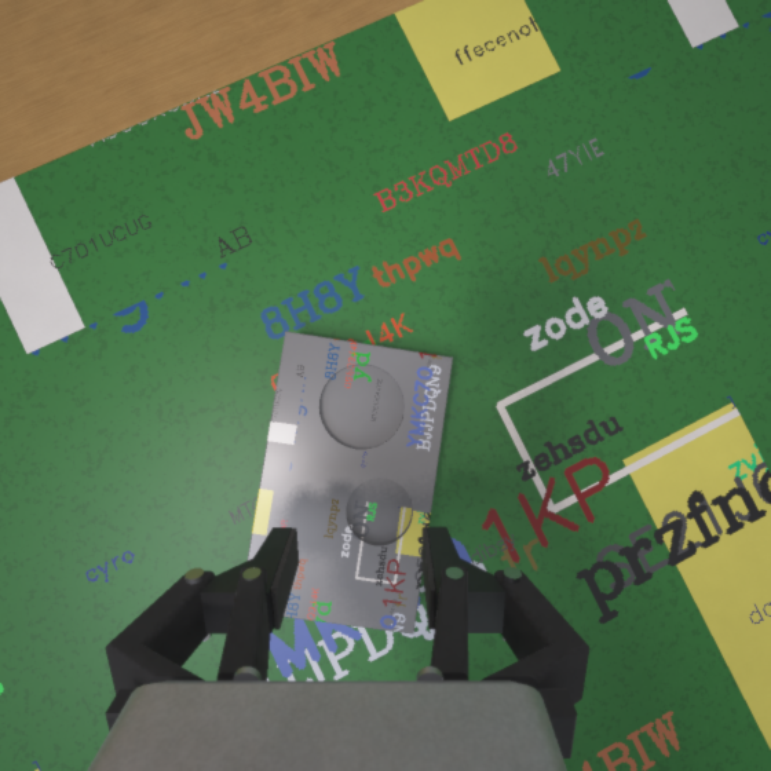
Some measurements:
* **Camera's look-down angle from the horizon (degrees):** 86 degrees
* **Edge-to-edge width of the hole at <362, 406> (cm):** 3.8cm
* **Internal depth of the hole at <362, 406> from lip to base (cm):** 0.4cm
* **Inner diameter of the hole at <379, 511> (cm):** 2.9cm
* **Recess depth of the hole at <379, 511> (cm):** 0.5cm
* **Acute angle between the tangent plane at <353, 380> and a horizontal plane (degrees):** 0 degrees
